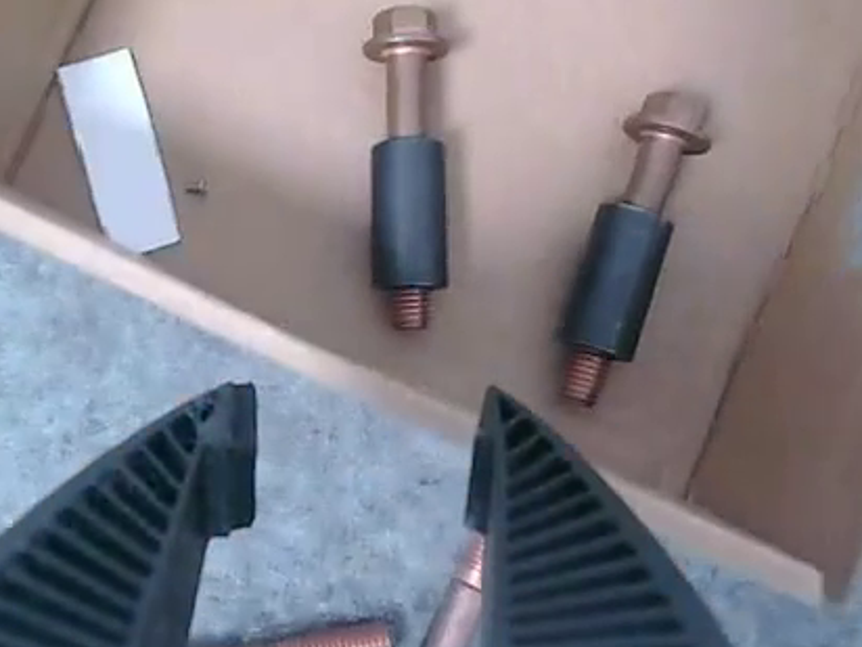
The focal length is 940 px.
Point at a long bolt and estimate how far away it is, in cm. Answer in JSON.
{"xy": [670, 128], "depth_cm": 22.0}
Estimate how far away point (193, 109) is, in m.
0.233
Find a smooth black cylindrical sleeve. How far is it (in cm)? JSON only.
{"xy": [409, 227], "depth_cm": 21.8}
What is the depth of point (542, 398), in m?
0.227
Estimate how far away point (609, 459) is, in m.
0.226
